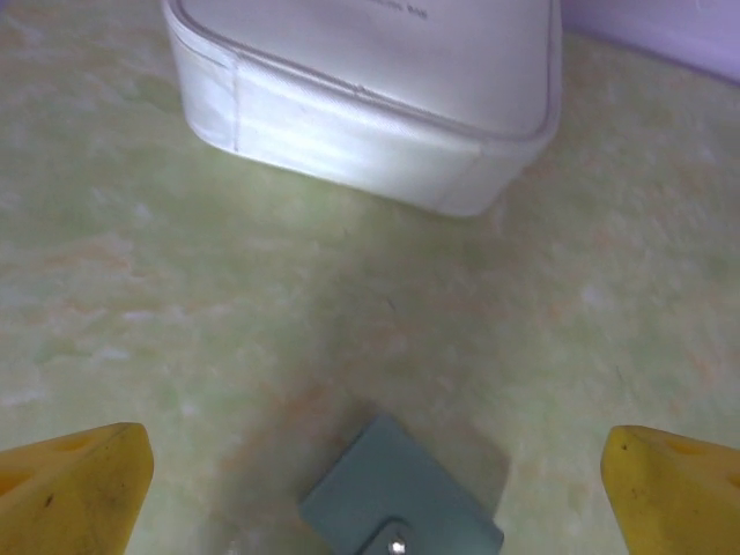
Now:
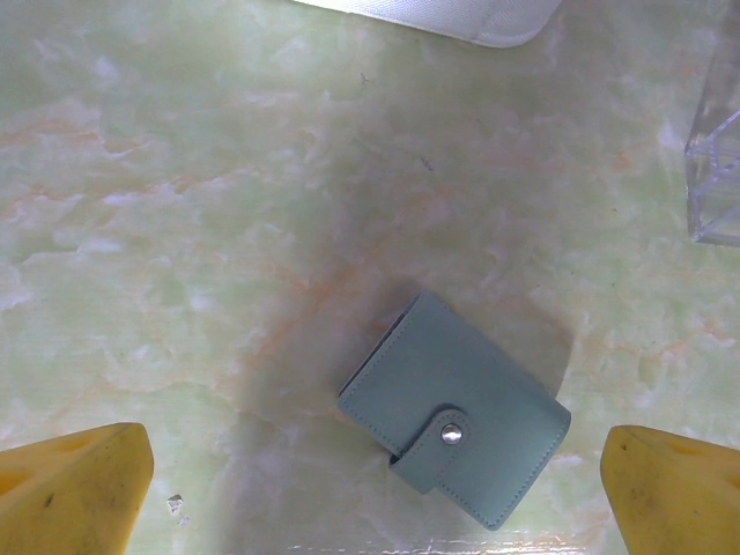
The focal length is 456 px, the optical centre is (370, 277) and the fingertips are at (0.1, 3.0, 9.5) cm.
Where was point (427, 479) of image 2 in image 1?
out of view
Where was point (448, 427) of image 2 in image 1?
[393, 538]
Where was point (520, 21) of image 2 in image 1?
[472, 198]
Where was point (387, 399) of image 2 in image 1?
[343, 508]
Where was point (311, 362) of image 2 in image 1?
[279, 470]
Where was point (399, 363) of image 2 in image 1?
[355, 476]
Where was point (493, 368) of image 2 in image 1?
[436, 486]
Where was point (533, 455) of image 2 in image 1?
out of view
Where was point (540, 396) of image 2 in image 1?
[479, 515]
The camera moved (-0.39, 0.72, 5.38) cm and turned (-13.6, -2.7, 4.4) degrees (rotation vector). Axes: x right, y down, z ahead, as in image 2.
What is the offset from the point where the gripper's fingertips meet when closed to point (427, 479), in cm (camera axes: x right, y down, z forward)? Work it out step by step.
Match in image 1: out of view, so can't triangulate
Depth by eye ≈ 22.1 cm
Right of the camera = (x − centre x) × depth ÷ focal length = (427 − 370) × 22.1 ÷ 456 = 2.8 cm
Down from the camera = (y − centre y) × depth ÷ focal length = (479 − 277) × 22.1 ÷ 456 = 9.8 cm
Offset = (right, down, depth) − fingertips = (2.8, 9.8, 22.1) − (0.1, 3.0, 9.5) = (2.7, 6.8, 12.6) cm
Between the fingers? no
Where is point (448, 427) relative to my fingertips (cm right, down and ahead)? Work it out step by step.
Match in image 1: (393, 538)
Lens distortion: small
Without the rotation = (393, 538) rotated by (13.6, 2.7, -4.4) degrees = (426, 407)
Shift in x = 426 − 448 = -22 px
Pixels from centre = 426 − 370 = 56 px
Depth = (focal length × move right − pixels from centre × move ahead) ÷ shift = (456 × (-0.39) − 56 × 5.38) ÷ (-22) = (-177.84 − 301.28) ÷ (-22) = -479.12 ÷ (-22) = 21.8 cm
Right of the camera = (x − centre x) × depth ÷ focal length = (448 − 370) × 21.8 ÷ 456 = 3.7 cm
Down from the camera = (y − centre y) × depth ÷ focal length = (427 − 277) × 21.8 ÷ 456 = 7.2 cm
Offset = (right, down, depth) − fingertips = (3.7, 7.2, 21.8) − (0.1, 3.0, 9.5) = (3.6, 4.2, 12.3) cm
Between the fingers? no
